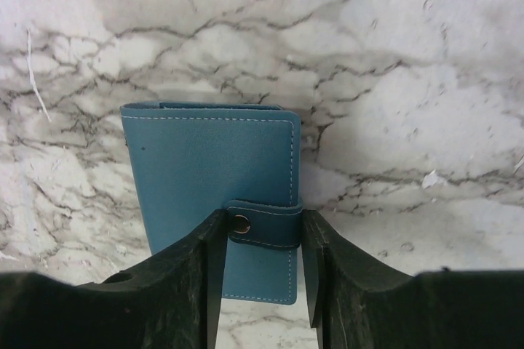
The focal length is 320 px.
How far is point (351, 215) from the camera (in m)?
0.152
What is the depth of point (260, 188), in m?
0.138
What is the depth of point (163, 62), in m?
0.138
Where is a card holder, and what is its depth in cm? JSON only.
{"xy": [215, 152], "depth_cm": 13.4}
